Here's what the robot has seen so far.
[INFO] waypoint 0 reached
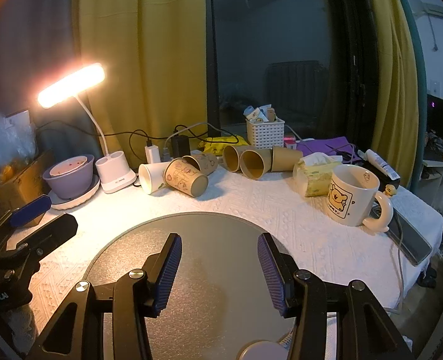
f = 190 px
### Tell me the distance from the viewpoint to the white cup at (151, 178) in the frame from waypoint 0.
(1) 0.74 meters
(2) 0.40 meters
2

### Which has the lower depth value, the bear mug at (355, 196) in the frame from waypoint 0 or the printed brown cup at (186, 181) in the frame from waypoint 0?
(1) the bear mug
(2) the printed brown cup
1

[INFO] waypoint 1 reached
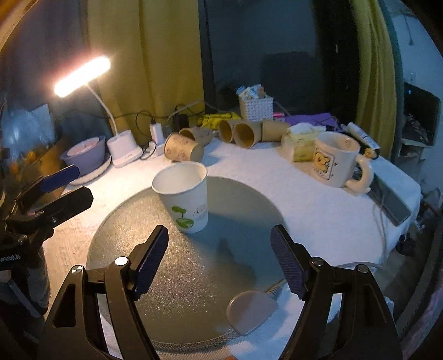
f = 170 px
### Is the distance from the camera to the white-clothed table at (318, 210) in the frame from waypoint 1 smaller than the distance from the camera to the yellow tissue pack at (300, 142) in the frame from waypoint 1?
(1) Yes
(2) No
1

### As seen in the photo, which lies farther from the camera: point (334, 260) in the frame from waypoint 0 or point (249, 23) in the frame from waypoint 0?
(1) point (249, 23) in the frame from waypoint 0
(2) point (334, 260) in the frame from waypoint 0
1

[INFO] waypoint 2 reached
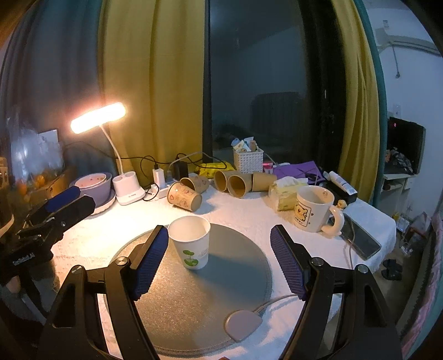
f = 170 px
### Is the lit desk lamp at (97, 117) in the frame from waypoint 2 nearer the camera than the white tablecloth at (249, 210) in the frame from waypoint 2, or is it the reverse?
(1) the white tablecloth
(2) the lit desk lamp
2

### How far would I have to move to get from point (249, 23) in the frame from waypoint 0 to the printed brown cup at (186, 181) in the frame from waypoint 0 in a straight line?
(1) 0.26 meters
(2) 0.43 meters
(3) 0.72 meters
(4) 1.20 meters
3

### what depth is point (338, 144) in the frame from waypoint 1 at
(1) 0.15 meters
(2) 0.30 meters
2

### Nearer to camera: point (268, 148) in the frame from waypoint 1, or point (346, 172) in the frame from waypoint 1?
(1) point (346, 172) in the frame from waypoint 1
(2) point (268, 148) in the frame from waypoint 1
1

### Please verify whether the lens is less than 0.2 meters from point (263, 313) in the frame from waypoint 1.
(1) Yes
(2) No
1

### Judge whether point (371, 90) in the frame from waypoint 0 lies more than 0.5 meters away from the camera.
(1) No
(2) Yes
2

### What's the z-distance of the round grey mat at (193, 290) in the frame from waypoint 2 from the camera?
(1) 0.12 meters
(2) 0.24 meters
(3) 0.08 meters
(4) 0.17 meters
2

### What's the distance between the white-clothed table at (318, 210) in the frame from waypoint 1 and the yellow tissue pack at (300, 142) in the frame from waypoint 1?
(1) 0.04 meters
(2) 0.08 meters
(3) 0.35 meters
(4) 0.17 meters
4

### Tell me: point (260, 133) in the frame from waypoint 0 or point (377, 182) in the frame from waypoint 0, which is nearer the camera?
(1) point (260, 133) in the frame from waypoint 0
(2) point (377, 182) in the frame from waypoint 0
2

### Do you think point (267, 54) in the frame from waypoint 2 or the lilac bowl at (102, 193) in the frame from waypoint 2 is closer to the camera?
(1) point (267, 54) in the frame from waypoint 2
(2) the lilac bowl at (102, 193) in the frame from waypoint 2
2

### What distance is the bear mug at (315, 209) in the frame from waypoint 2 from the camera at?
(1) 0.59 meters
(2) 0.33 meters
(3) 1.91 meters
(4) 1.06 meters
2

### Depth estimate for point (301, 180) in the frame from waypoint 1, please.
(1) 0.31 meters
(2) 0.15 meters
1

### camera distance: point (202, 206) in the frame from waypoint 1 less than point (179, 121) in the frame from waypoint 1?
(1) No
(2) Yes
2

